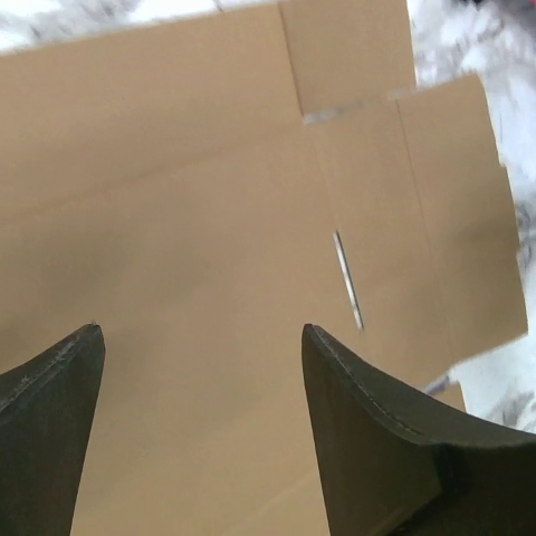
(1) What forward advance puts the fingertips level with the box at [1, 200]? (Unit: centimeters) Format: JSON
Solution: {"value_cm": 6.3}
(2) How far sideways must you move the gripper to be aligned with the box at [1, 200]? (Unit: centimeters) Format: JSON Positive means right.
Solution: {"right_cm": -8.0}
